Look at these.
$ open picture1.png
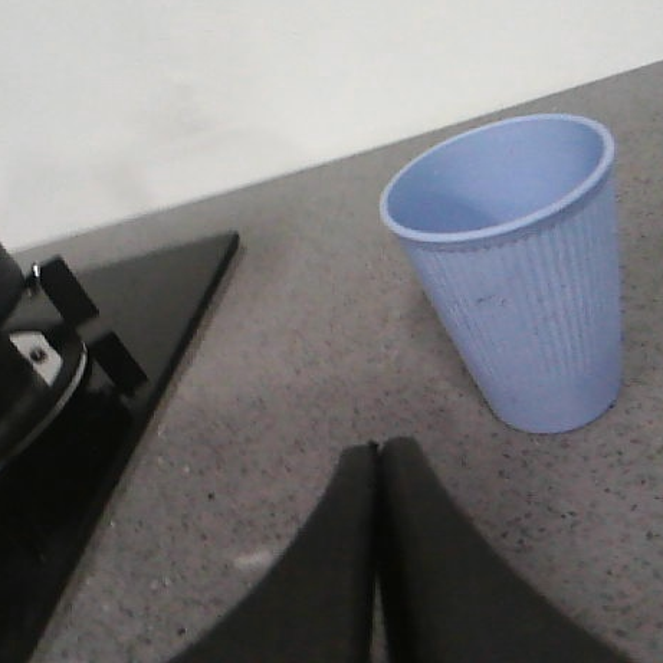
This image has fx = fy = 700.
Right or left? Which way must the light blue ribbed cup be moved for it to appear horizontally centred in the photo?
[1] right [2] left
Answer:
[2] left
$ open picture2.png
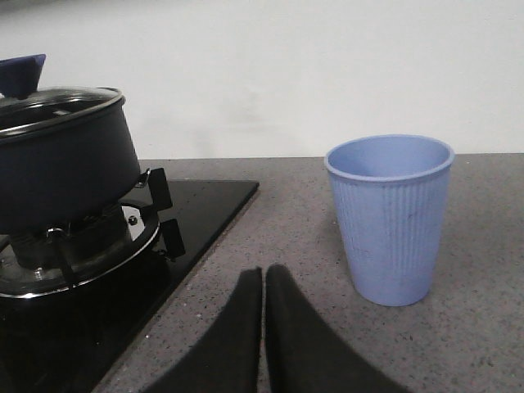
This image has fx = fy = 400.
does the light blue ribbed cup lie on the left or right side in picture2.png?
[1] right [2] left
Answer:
[1] right
